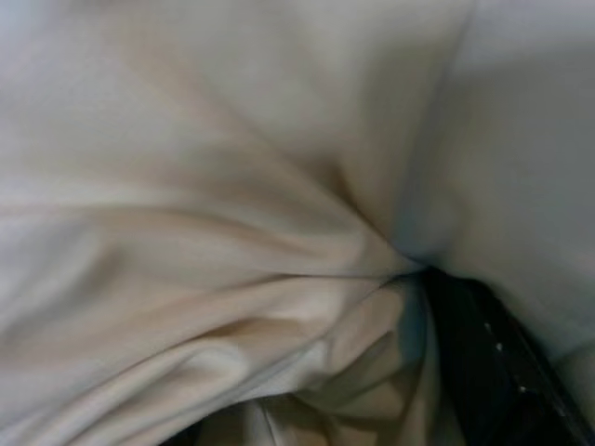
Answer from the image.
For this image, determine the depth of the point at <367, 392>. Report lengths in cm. 8.3 centimeters
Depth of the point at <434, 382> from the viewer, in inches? 3.3 inches
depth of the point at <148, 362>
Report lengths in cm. 6.2 centimeters
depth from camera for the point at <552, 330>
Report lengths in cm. 6.8 centimeters
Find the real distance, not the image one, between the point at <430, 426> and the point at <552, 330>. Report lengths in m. 0.033 meters
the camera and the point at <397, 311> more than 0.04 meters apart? yep
